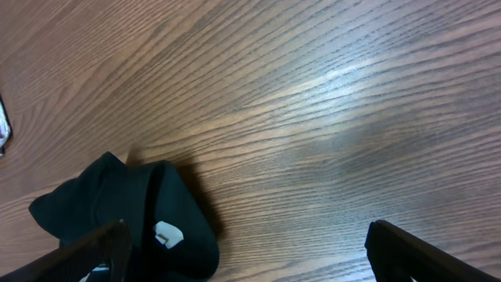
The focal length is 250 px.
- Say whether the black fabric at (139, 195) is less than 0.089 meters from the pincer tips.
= no
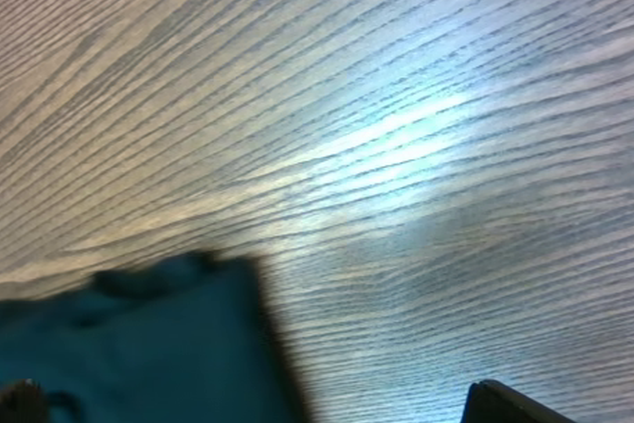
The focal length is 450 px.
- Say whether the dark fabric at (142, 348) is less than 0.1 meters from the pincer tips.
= no
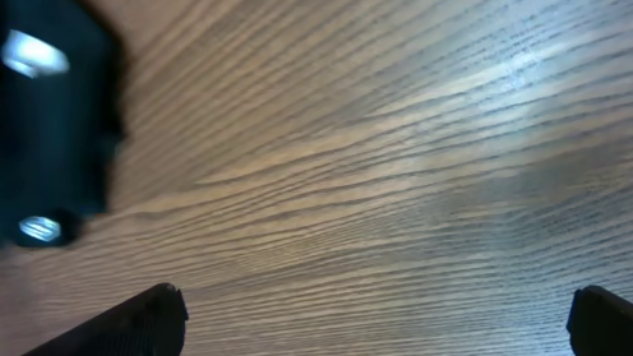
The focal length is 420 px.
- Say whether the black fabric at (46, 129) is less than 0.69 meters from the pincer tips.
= yes
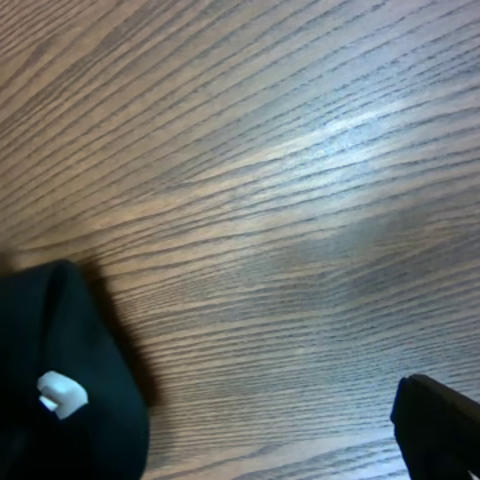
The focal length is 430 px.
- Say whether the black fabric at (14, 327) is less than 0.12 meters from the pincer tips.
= no
